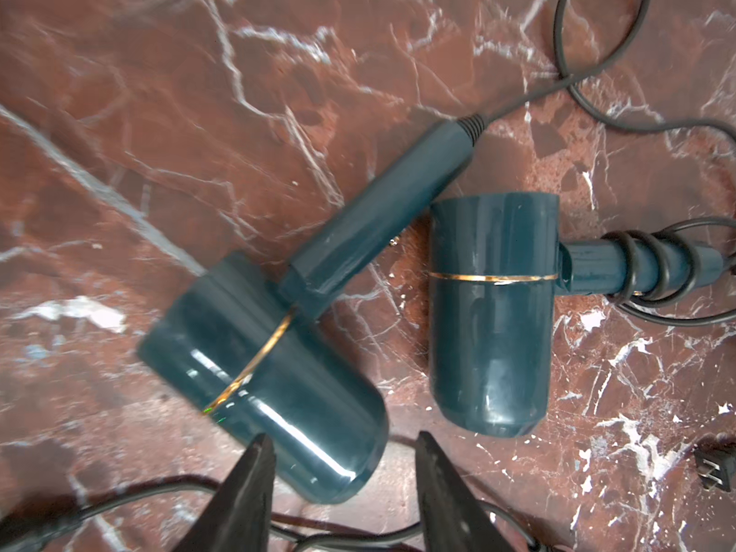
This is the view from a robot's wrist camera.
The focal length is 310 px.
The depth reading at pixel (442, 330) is 18 cm.
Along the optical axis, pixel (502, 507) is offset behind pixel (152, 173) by 7 cm.
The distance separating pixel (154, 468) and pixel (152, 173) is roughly 17 cm.
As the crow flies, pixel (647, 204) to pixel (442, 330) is 20 cm.
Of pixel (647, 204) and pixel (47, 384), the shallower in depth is pixel (47, 384).
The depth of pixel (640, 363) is 26 cm.
